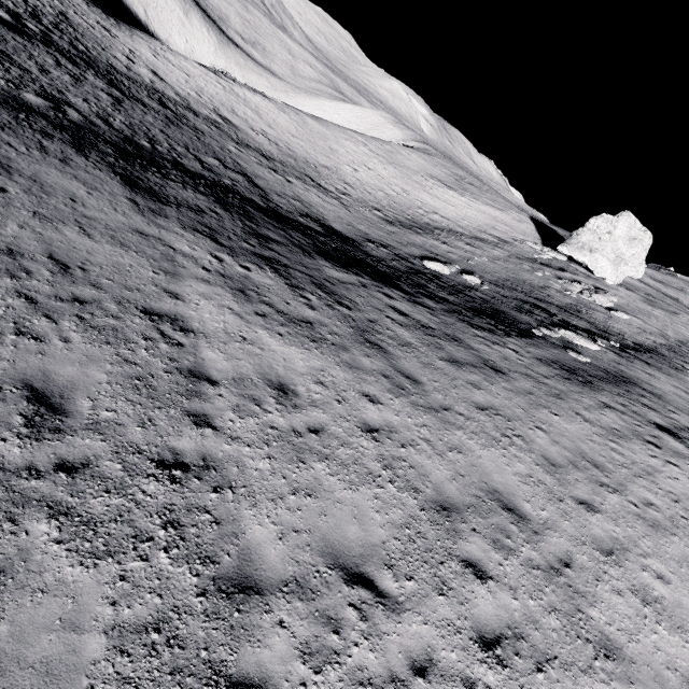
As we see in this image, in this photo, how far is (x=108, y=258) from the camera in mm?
9125

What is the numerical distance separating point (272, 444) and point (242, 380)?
1.76m

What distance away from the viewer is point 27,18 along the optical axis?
22.0 metres

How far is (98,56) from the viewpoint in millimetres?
24641

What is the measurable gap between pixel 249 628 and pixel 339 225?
70.6 ft

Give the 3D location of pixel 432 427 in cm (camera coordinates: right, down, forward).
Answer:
(225, 214, 885)

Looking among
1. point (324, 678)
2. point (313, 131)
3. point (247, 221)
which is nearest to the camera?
point (324, 678)

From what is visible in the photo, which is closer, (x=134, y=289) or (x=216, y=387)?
(x=216, y=387)

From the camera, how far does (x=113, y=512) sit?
493cm

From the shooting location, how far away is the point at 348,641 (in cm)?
487

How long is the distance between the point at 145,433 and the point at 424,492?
18.1 ft

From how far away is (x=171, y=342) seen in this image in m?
7.84

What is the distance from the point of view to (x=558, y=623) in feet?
20.1

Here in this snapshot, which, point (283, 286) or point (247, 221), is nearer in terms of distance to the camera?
point (283, 286)

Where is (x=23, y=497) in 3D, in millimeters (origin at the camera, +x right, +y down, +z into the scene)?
(-4322, 2063, 4633)

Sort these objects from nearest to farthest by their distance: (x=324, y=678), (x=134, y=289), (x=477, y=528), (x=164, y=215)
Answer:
(x=324, y=678)
(x=477, y=528)
(x=134, y=289)
(x=164, y=215)

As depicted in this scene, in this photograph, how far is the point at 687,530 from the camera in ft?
29.8

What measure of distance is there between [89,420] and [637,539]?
12059 millimetres

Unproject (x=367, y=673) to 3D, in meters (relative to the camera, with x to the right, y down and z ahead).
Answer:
(0.31, 4.47, 4.68)

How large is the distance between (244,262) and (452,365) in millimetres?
8067

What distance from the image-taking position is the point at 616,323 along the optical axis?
24.1m

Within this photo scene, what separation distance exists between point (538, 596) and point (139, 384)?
8511mm

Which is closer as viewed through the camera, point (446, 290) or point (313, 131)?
point (446, 290)
